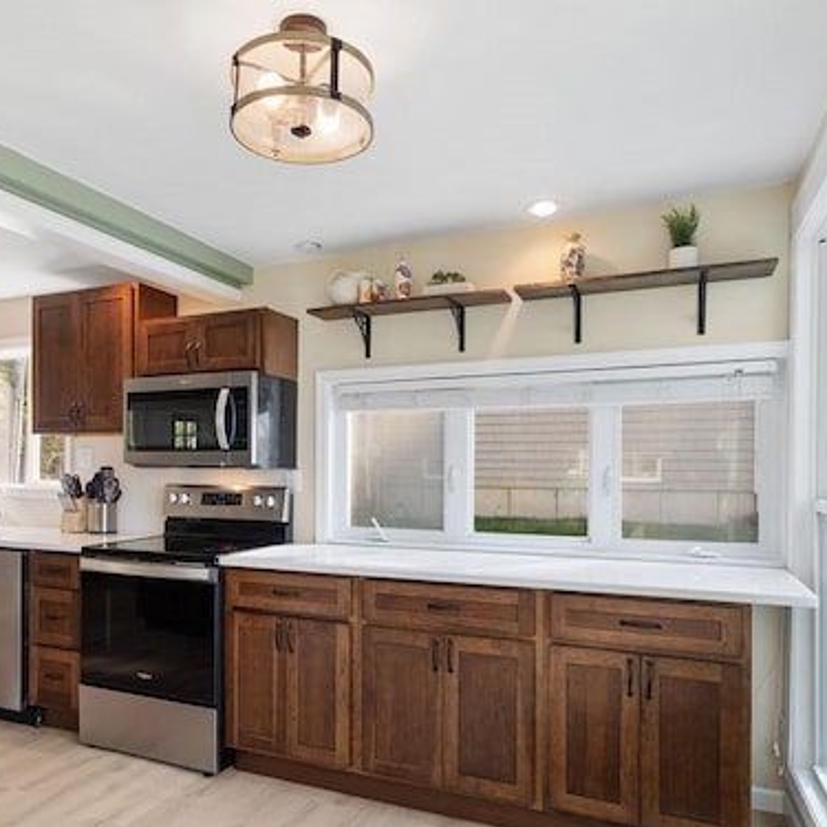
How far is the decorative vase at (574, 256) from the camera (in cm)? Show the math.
Opposite edges: (573, 232), (572, 280)
Physical size ≈ 20.1 cm
Size in the image = √((573 - 572)² + (280 - 232)²) = 48 px
Focal length ≈ 710 px
Distance = focal length × physical size / size in the image = 710 × 20.1 / 48 = 297.3 cm
